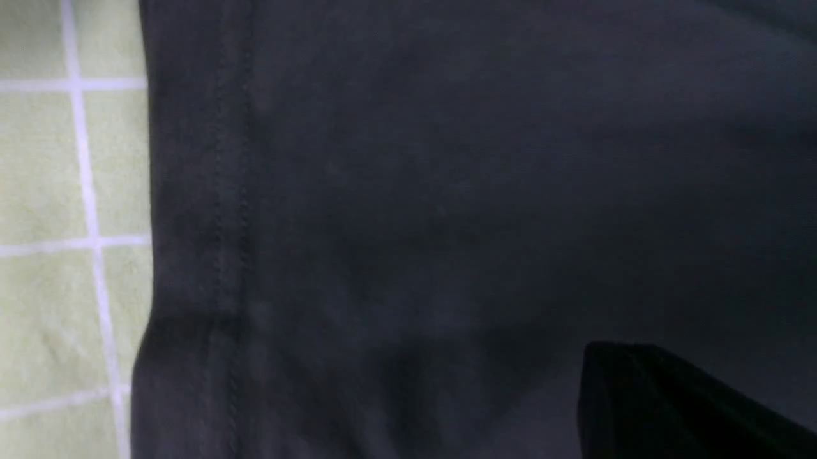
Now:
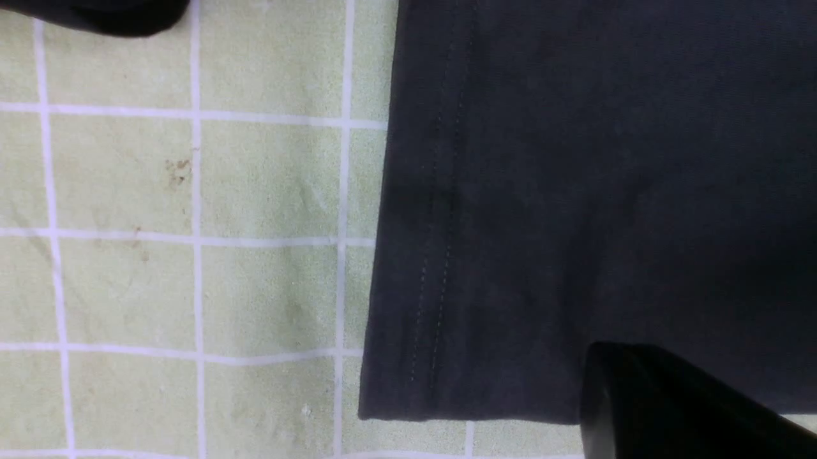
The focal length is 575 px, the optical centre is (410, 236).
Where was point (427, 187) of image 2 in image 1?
[212, 311]
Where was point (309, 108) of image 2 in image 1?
[40, 231]
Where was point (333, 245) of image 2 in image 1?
[104, 397]
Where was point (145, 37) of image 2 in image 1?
out of view
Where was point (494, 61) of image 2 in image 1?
[275, 148]
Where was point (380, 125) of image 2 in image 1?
[142, 238]
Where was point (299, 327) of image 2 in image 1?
out of view
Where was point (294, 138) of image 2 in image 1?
[26, 271]
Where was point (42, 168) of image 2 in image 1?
out of view
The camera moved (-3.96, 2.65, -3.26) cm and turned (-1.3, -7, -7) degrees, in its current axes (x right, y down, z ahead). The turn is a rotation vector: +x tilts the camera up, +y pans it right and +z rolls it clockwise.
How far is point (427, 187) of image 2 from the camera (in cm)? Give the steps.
In image 1: (212, 311)
Lens distortion: small
With the camera's turn undone = (212, 311) rotated by (1.3, 7, 7) degrees = (281, 276)
Shift in x = 281 − 427 = -146 px
Pixels from centre = 281 − 410 = -129 px
Depth = (focal length × move right − pixels from centre × move ahead) ÷ shift = (575 × (-3.96) − (-129) × (-3.26)) ÷ (-146) = (-2277 − 420.54) ÷ (-146) = -2697.54 ÷ (-146) = 18.5 cm
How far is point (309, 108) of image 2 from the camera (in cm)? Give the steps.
In image 1: (40, 231)
Lens distortion: small
With the camera's turn undone = (40, 231) rotated by (1.3, 7, 7) degrees = (136, 181)
Shift in x = 136 − 309 = -173 px
Pixels from centre = 136 − 410 = -274 px
Depth = (focal length × move right − pixels from centre × move ahead) ÷ shift = (575 × (-3.96) − (-274) × (-3.26)) ÷ (-173) = (-2277 − 893.24) ÷ (-173) = -3170.24 ÷ (-173) = 18.3 cm
